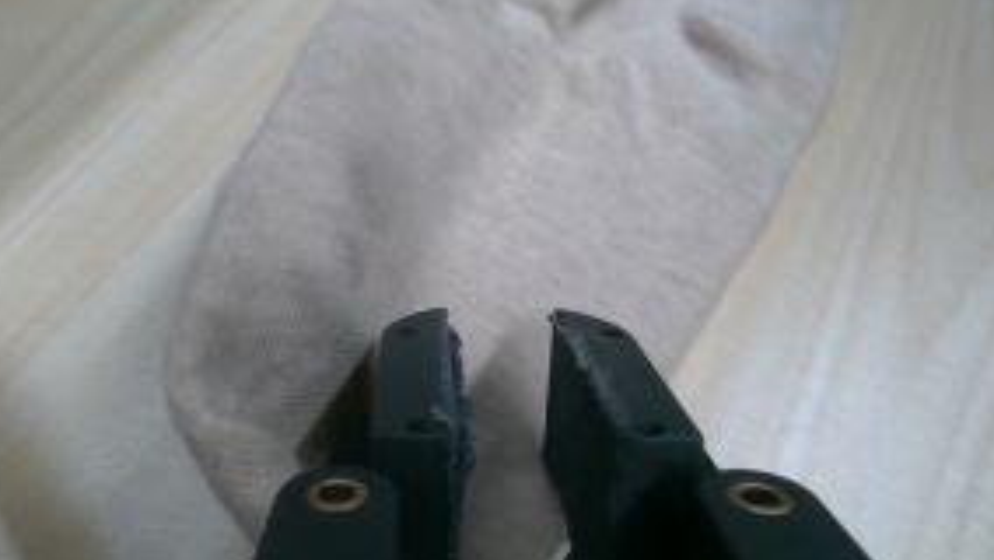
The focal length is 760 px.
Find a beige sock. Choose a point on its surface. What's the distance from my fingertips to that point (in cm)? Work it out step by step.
Where the fingertips would meet: at (498, 379), depth ≈ 11.4 cm
Beige sock: at (519, 155), depth ≈ 12.7 cm
Ahead = object depth − fingertip depth = 12.7 − 11.4 = 1.3 cm
Right of the fingertips ≈ 0.5 cm
Down from the fingertips ≈ -3.6 cm
Distance = √(ahead² + right² + down²) = √(1.3² + 0.5² + (-3.6)²) = 3.9 cm
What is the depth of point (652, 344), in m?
0.120
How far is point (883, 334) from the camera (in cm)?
13.1
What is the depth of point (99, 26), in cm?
14.3
